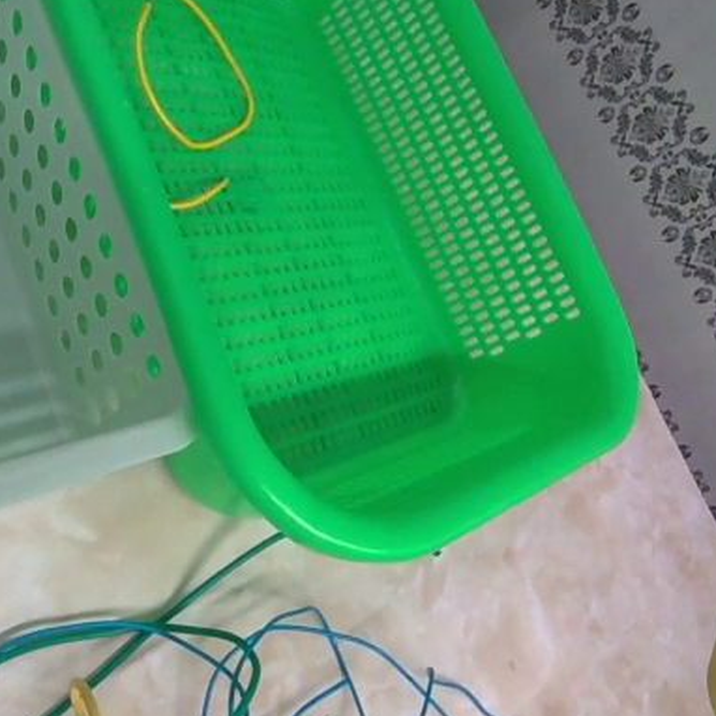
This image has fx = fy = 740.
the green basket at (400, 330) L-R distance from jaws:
0.031 metres to the right
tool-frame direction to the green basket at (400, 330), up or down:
down
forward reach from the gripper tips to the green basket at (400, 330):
0.317 metres
